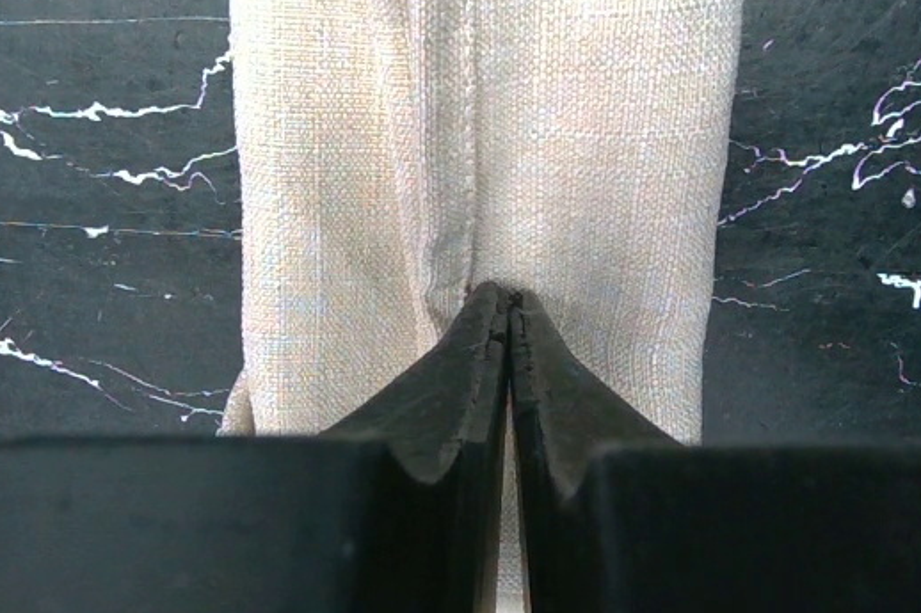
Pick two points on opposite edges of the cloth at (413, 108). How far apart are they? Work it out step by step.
True span ≈ 8.4 cm
Edges: (237, 108), (729, 108)
Span in pixels = 729 − 237 = 492 px
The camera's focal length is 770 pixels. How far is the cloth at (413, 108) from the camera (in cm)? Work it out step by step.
Distance = focal length × true span / span in pixels = 770 × 8.4 / 492 = 13.1 cm
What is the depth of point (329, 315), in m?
0.143
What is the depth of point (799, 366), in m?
0.166
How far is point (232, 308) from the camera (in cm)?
15.5
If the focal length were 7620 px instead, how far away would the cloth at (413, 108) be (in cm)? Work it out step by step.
Distance = focal length × true span / span in pixels = 7620 × 8.4 / 492 = 130.1 cm
